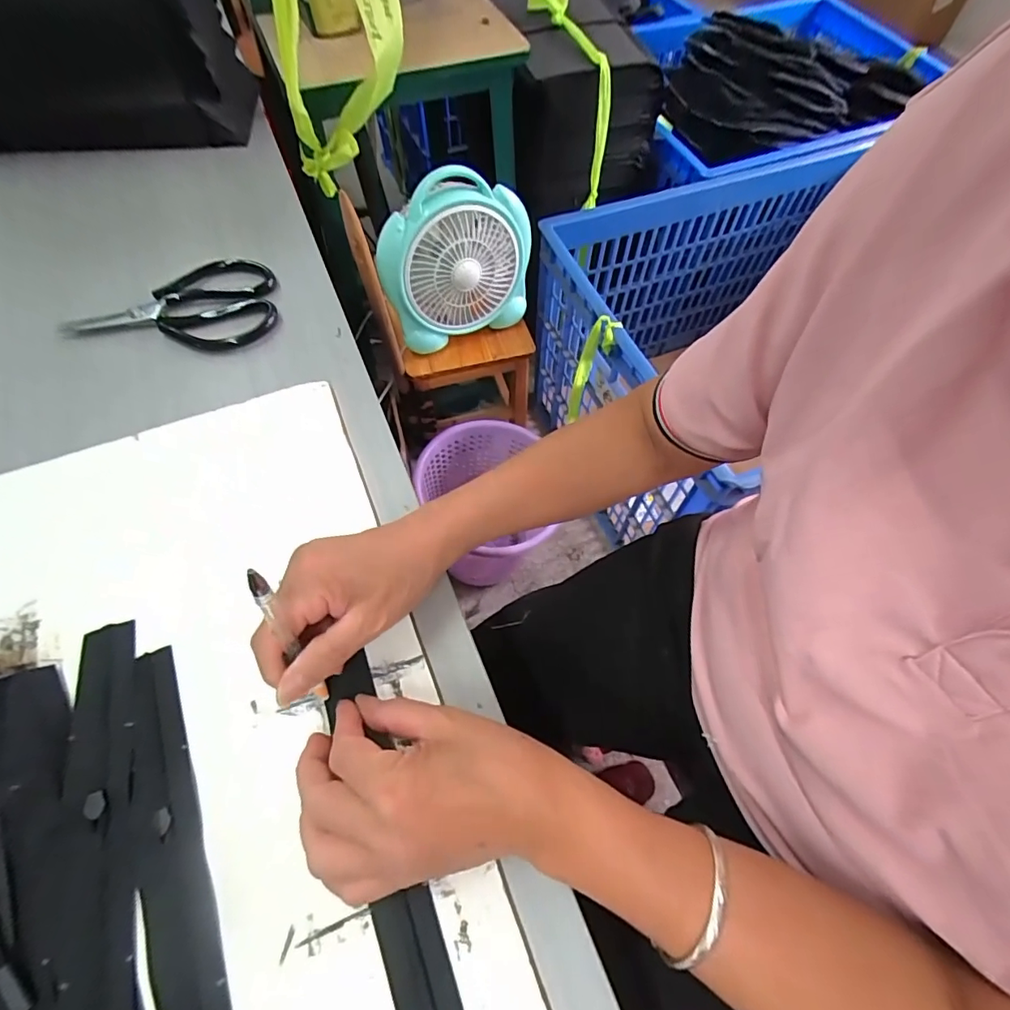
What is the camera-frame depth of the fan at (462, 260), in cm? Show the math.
Edges: (441, 166), (441, 350)
Real size parallel to the image plane ≈ 28.7 cm
Apparent size = 350 − 166 = 184 px
Focal length ≈ 510 px
Distance from the camera = focal length × real size ÷ apparent size = 510 × 28.7 ÷ 184 = 79.5 cm
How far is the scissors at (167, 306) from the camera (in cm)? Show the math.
Edges: (67, 336), (250, 260)
Real size parallel to the image plane ≈ 18.2 cm
Apparent size = √((250 − 67)² + (336 − 260)²) = 198 px
Distance from the camera = focal length × real size ÷ apparent size = 510 × 18.2 ÷ 198 = 46.9 cm
